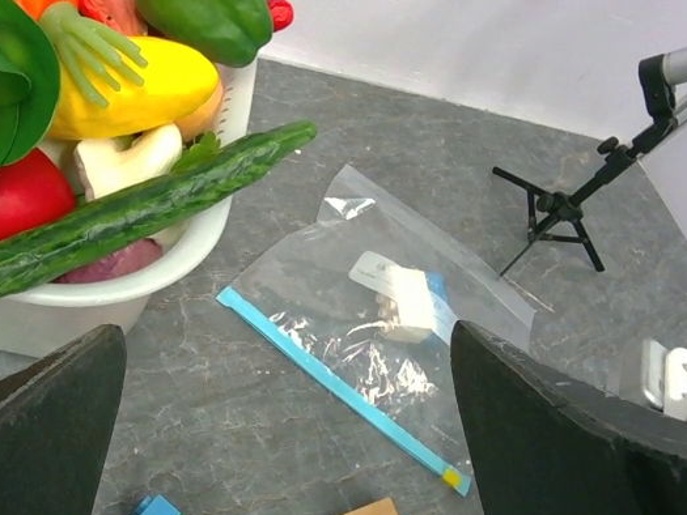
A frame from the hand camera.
Q1. Estimate the distance between the camera and point (567, 171). [cm] Tell me briefly.
A1. It's about 85.5 cm away.

Q2. Along the optical axis, what's the offset from point (52, 178) to point (220, 335) in cm? Tell me briefly.
A2. By about 17.4 cm.

Q3. quick check: point (435, 418) or point (381, 499) closer to cam? Tell me briefly.
A3. Point (381, 499) sits closer.

Q4. Of the two, point (664, 120) and point (261, 302), which is closest to the camera? Tell me briefly.
A4. Should be point (261, 302).

Q5. So how far is point (381, 499) from point (435, 418) in cm? Tell me briefly.
A5. roughly 11.2 cm

Q6. What's the spatial distance between point (52, 178) and point (567, 171) in cm? Tell me briefly.
A6. 74.6 cm

